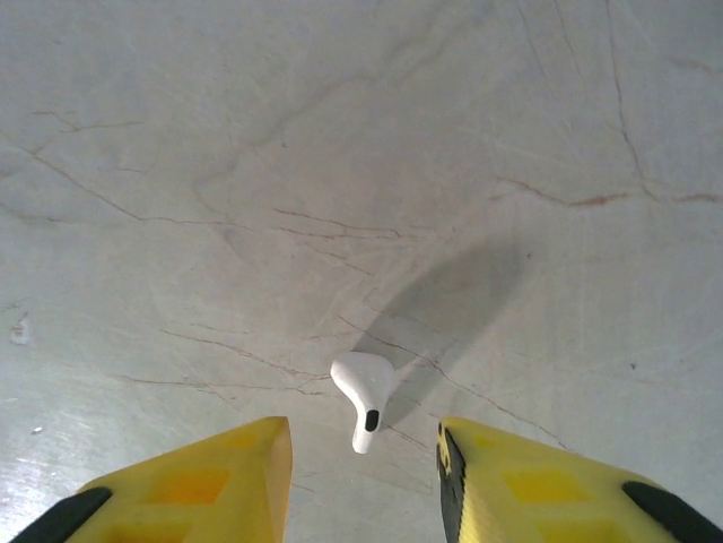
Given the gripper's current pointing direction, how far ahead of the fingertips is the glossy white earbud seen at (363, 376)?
2.7 cm.
